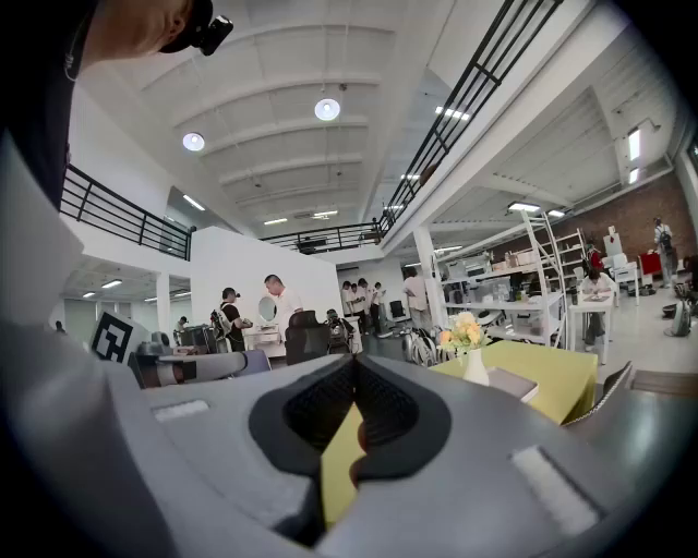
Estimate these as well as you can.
**Question:** Estimate the camera's range to the spot at pixel (302,222). (in m)
**Answer:** 6.8 m

**Question:** I need the depth offset of the spot at pixel (356,201) relative to the spot at pixel (276,144), please. (in m)
**Answer:** 3.0 m

**Question:** At what distance from the camera does the spot at pixel (454,199) appear (m)?
**Answer:** 2.3 m

**Question:** As seen in the photo, which lies farther from the camera: the spot at pixel (334,126) or the spot at pixel (273,213)?
**Answer:** the spot at pixel (273,213)

**Question:** Please determine how far apart the spot at pixel (454,199) and the spot at pixel (417,160) are. (in m)
**Answer:** 1.3 m

**Question:** Tell me the distance between the camera and the spot at pixel (417,160). (in m)
**Answer:** 2.8 m

**Question:** Kindly provide the distance between the spot at pixel (276,144) and the spot at pixel (273,213). (in m)
**Answer:** 3.1 m

